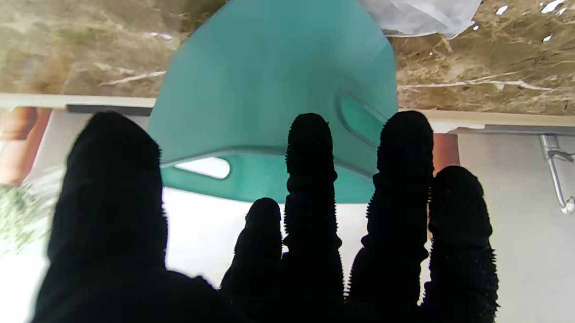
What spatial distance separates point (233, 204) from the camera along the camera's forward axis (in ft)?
1.538

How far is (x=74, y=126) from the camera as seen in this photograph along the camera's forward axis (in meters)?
0.548

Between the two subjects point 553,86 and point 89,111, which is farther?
point 89,111

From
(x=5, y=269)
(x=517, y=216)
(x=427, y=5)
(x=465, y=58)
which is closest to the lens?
(x=427, y=5)

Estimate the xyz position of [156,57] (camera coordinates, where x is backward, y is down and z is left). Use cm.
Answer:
(-32.8, -12.3, 15.4)

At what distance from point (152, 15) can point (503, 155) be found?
0.499 metres

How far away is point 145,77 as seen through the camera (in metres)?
0.379

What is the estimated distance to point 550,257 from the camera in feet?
1.135

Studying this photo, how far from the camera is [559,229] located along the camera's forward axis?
1.162 ft

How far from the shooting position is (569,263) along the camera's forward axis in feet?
1.110

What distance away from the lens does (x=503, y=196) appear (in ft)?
1.257

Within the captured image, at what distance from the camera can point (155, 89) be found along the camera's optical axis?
411 mm

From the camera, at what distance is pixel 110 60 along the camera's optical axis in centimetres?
35.0

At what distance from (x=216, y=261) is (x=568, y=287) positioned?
501mm

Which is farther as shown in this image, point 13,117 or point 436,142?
point 13,117

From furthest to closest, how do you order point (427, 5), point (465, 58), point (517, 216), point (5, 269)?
point (5, 269), point (517, 216), point (465, 58), point (427, 5)

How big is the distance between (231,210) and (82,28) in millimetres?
305

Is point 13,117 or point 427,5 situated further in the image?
point 13,117

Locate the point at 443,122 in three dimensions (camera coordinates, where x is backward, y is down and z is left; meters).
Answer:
(-0.407, -0.060, -0.241)

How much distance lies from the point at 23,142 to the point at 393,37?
2.285ft

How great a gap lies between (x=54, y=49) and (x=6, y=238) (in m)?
0.408

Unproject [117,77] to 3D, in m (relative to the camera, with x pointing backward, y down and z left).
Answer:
(-0.391, -0.118, 0.237)

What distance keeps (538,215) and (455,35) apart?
31.1 cm
